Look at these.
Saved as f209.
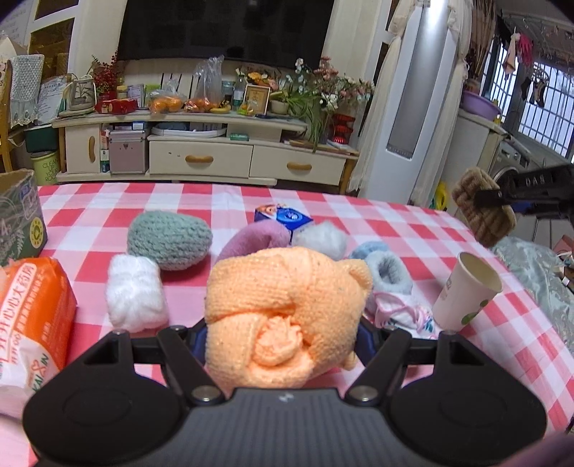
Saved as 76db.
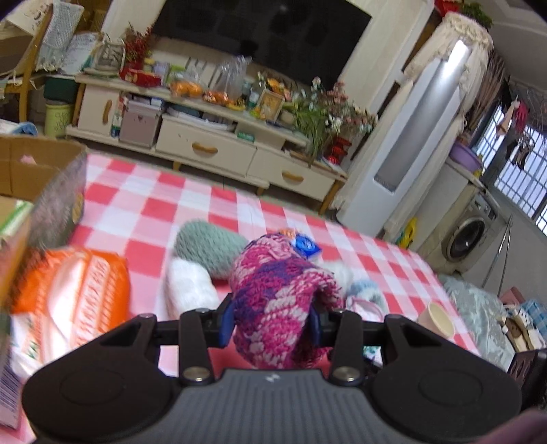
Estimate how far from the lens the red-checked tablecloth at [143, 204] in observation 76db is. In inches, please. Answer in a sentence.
The depth is 14.1 inches.
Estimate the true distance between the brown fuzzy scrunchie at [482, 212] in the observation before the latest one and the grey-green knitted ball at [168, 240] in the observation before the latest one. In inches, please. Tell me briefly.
Roughly 12.8 inches.
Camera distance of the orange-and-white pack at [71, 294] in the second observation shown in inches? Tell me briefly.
Roughly 5.3 inches from the viewpoint.
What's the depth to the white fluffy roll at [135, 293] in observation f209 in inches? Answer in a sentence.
It's roughly 7.1 inches from the lens.
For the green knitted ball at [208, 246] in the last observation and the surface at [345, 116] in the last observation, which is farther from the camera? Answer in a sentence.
The surface at [345, 116] in the last observation, it's more distant.
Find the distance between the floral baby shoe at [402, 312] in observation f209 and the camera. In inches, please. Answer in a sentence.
It's about 8.3 inches away.
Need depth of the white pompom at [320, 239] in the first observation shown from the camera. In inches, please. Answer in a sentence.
The depth is 10.7 inches.
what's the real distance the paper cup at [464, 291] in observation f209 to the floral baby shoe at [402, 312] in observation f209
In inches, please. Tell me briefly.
roughly 4.0 inches
